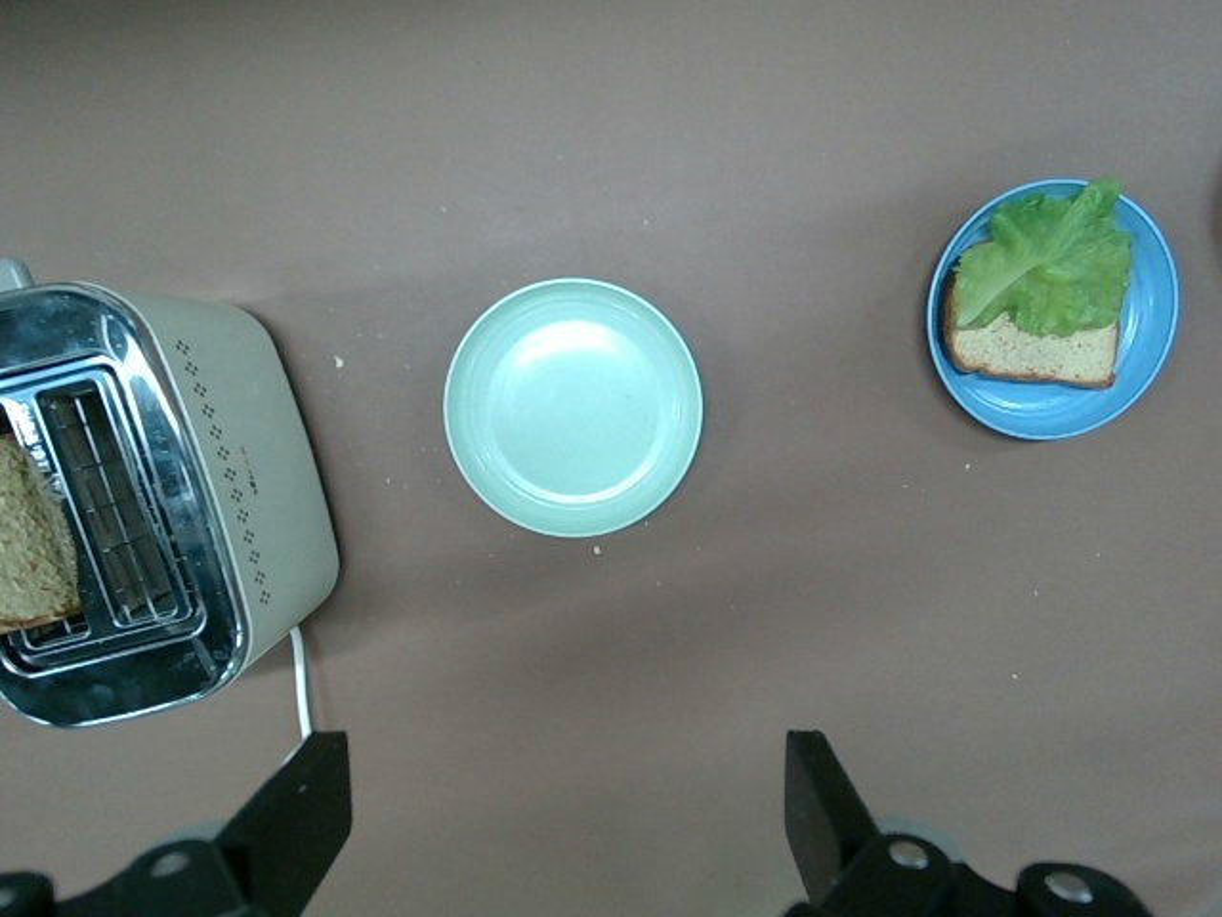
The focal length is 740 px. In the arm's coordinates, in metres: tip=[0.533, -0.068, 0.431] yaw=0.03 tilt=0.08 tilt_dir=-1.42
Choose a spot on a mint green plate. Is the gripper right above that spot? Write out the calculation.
Mint green plate: pixel (575, 409)
Spot straight below the gripper: (598, 453)
Offset right in the picture ≈ -0.017 m
Offset up in the picture ≈ 0.035 m
Picture right, in the arm's axes = (cos(yaw), sin(yaw)) = (cos(0.03), sin(0.03)) = (1.000, 0.030)
Picture up, in the arm's axes = (-sin(yaw), cos(yaw)) = (-0.030, 1.000)
Move = offset right * picture right + offset up * picture up = -0.017 * (1.000, 0.030) + 0.035 * (-0.030, 1.000) = (-0.018, 0.034) m
New position = tip + move = (0.533, -0.068) + (-0.018, 0.034) = (0.515, -0.034) m
Length of the move = sqrt((-0.018)^2 + 0.034^2) = 0.038 m
Lined up (within 0.02 m)? 0.038 >= 0.02, so no
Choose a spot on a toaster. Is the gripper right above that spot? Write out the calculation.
Toaster: pixel (149, 405)
Spot straight below the gripper: (598, 453)
Offset right in the picture ≈ -0.244 m
Offset up in the picture ≈ 0.059 m
Picture right, in the arm's axes = (cos(yaw), sin(yaw)) = (cos(0.03), sin(0.03)) = (1.000, 0.030)
Picture up, in the arm's axes = (-sin(yaw), cos(yaw)) = (-0.030, 1.000)
Move = offset right * picture right + offset up * picture up = -0.244 * (1.000, 0.030) + 0.059 * (-0.030, 1.000) = (-0.246, 0.052) m
New position = tip + move = (0.533, -0.068) + (-0.246, 0.052) = (0.287, -0.016) m
Length of the move = sqrt((-0.246)^2 + 0.052^2) = 0.251 m
Lined up (within 0.02 m)? 0.251 >= 0.02, so no
